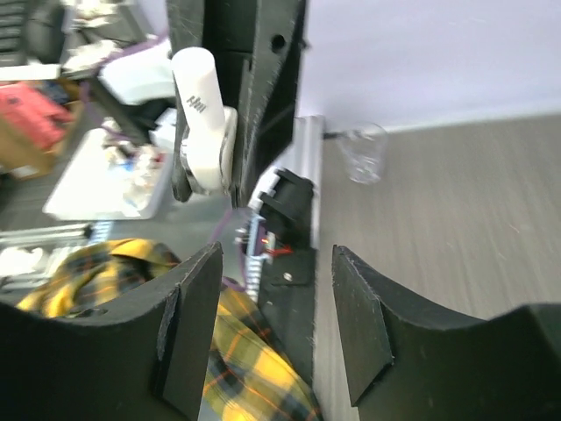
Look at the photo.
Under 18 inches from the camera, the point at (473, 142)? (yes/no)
no
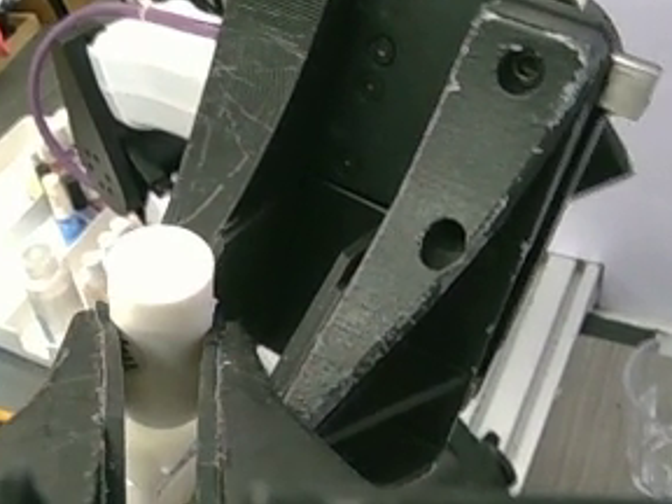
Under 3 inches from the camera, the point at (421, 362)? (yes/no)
no
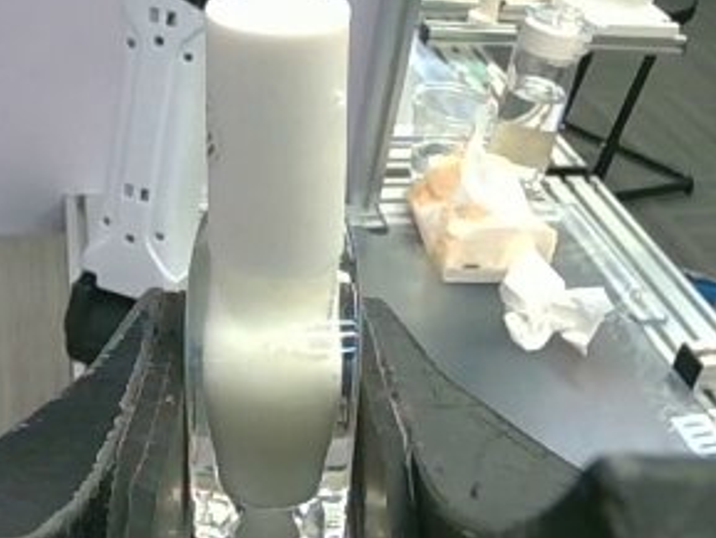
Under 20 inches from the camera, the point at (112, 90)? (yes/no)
no
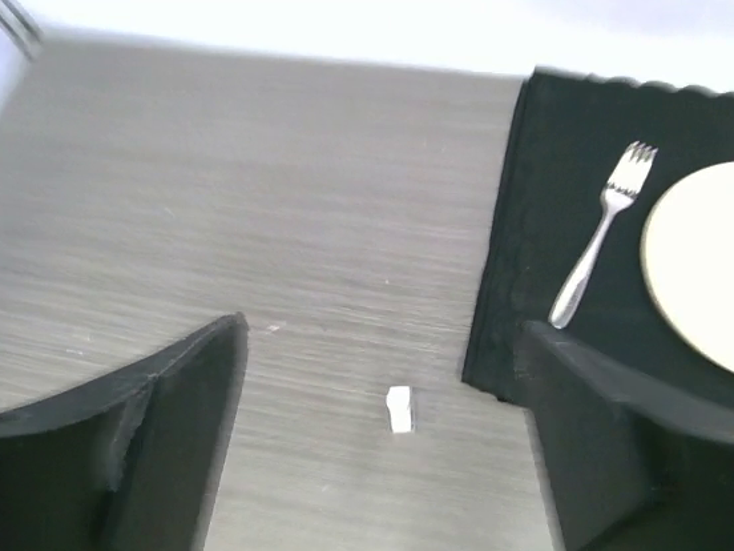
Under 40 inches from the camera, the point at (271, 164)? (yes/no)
yes
